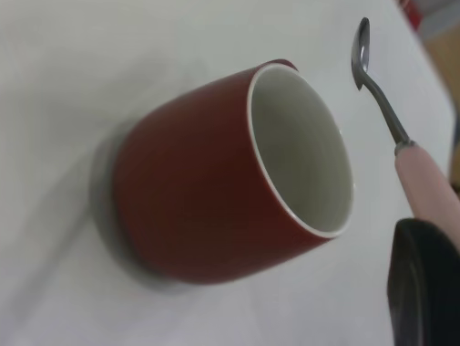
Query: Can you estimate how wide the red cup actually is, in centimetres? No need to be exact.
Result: ~11 cm
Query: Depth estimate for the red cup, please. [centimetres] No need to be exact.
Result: ~22 cm
